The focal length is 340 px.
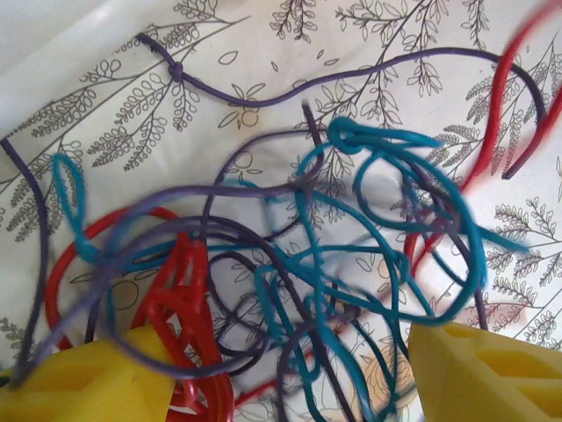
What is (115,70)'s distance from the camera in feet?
0.305

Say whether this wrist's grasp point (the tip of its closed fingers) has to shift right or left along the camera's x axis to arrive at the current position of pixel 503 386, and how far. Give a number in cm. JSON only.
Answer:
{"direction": "right", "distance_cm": 3.6}

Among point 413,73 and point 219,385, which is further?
point 413,73

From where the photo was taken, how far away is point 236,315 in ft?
0.350

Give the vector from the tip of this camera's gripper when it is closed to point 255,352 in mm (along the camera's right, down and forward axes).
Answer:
(-11, 10, 13)

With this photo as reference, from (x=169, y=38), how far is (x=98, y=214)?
0.053 meters

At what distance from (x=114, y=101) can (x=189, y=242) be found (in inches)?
1.72

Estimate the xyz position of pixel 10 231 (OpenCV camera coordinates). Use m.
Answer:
(-0.070, 0.005, 0.087)

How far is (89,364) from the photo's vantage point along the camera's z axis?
0.235 ft

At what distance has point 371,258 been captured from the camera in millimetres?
121

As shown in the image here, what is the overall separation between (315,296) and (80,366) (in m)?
0.066

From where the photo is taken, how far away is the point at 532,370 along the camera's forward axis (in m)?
0.067

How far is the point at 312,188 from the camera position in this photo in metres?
0.113

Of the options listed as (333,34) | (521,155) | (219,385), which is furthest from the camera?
(521,155)

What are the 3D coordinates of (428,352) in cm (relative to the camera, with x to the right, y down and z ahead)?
(3.4, 3.3, 8.0)

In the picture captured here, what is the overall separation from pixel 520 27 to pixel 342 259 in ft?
0.396

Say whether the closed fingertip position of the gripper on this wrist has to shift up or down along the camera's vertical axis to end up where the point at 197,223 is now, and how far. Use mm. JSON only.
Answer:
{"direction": "up", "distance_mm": 31}

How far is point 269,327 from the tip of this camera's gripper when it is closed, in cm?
1.5

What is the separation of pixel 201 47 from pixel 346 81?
0.048 metres

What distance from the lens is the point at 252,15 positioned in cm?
10.4

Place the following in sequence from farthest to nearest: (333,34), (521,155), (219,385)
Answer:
(521,155), (333,34), (219,385)

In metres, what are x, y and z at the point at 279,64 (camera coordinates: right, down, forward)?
(-0.001, -0.046, 0.107)

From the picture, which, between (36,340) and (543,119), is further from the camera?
(543,119)

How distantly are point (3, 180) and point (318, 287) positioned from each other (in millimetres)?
91

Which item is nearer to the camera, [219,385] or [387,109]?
[219,385]

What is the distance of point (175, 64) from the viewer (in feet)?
0.319

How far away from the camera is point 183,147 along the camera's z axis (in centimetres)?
10.0
